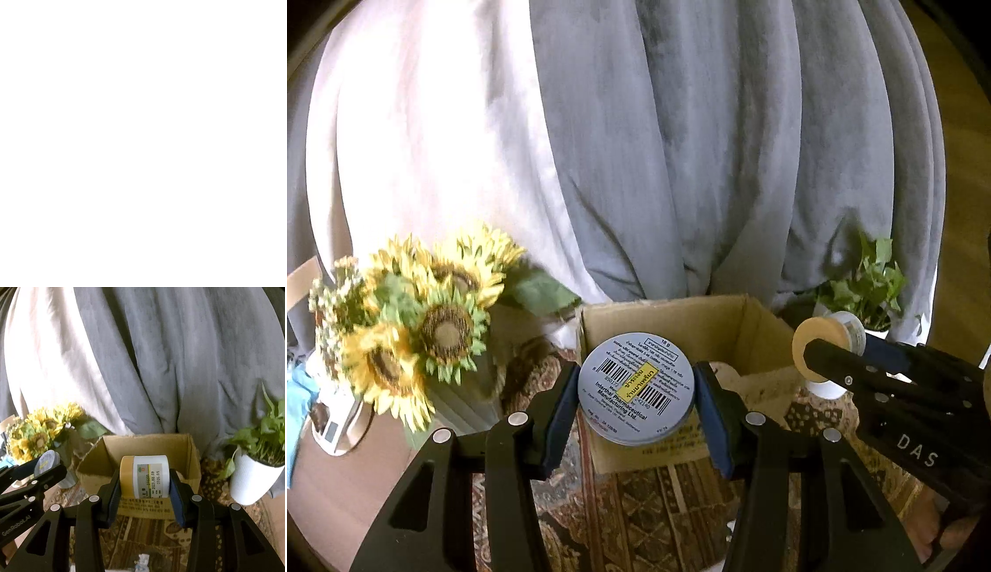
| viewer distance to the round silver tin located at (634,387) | 10.1 centimeters |
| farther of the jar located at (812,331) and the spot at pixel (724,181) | the spot at pixel (724,181) |
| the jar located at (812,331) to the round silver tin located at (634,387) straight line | 10.7 centimeters |
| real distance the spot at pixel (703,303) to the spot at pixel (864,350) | 22.7 centimeters |
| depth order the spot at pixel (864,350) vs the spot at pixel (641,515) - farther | the spot at pixel (641,515) |
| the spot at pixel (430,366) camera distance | 14.8 centimeters |
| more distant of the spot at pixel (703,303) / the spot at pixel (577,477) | the spot at pixel (703,303) |
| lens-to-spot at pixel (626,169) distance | 27.6 centimeters |
